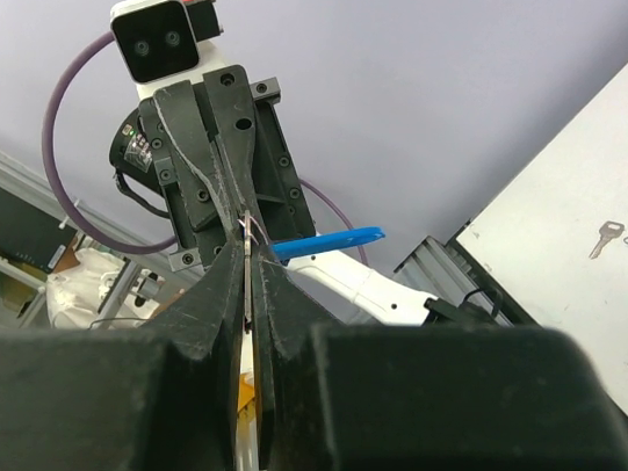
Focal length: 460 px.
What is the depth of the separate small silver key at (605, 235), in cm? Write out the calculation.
True size ≈ 4.6 cm
Endpoints: (591, 250), (619, 222)
Apparent size = √((619 − 591)² + (250 − 222)²) = 40 px
Distance from the camera = focal length × true size / apparent size = 460 × 4.6 / 40 = 52.9 cm
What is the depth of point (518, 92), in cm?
71.9
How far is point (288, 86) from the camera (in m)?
0.69
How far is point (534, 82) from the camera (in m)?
0.71
